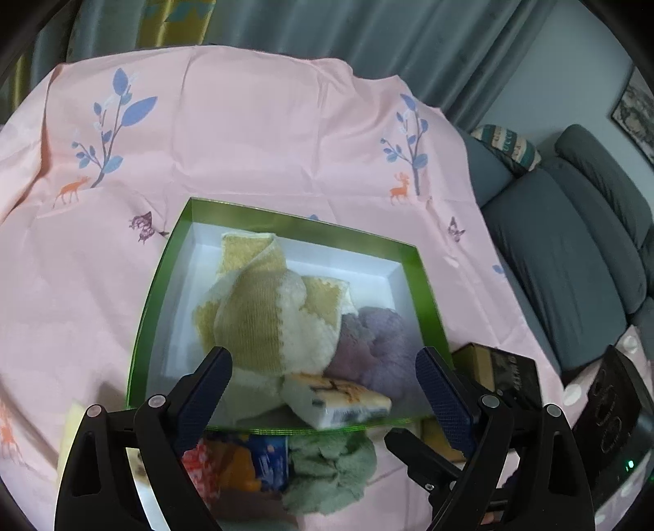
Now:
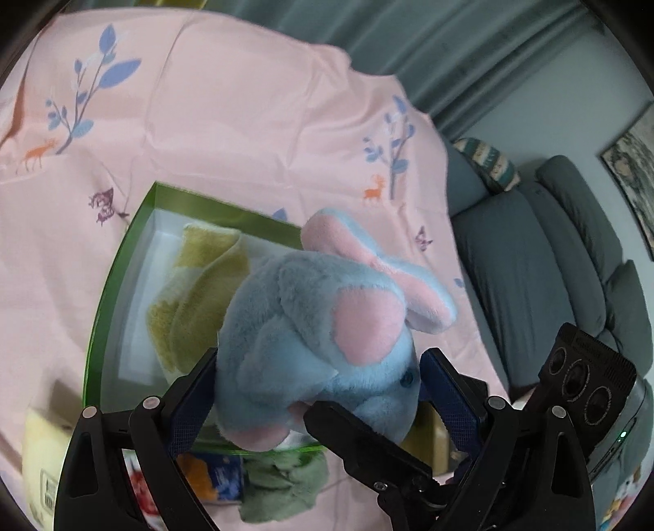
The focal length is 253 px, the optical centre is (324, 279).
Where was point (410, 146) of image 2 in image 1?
[427, 140]
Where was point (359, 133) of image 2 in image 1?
[376, 136]
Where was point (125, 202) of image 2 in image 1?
[164, 222]
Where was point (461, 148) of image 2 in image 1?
[478, 136]
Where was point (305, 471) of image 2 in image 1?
[352, 460]
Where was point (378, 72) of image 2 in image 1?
[383, 75]
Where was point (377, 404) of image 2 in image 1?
moved
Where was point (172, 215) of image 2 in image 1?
[210, 228]
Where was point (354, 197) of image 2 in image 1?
[381, 197]
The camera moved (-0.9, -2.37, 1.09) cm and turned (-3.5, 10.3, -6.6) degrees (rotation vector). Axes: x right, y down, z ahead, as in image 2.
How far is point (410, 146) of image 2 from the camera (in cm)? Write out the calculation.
In image 1: (427, 140)
Lens distortion: too large to triangulate
Depth by eye ≈ 46.3 cm
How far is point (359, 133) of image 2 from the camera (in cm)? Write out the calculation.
In image 1: (376, 136)
Lens distortion: too large to triangulate
Depth by eye ≈ 41.9 cm
